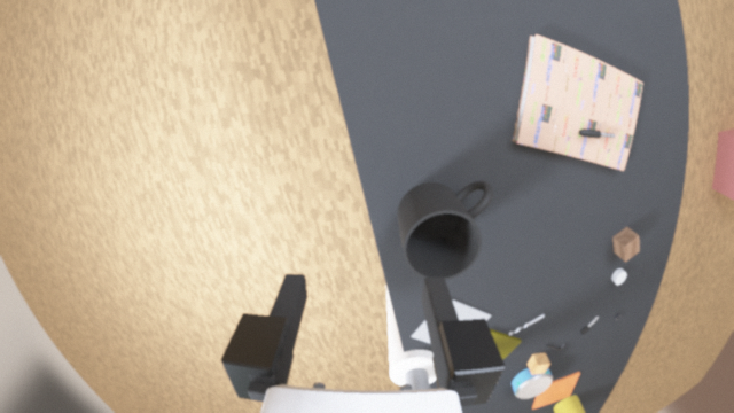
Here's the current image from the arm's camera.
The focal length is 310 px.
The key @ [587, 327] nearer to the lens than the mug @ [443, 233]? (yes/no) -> no
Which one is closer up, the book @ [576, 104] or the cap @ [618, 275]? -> the book
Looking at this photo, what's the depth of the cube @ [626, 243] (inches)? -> 13.9 in
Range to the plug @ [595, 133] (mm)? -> 301 mm
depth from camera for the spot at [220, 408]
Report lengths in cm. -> 196.0 cm
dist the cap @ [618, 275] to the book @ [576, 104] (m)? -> 0.322 m
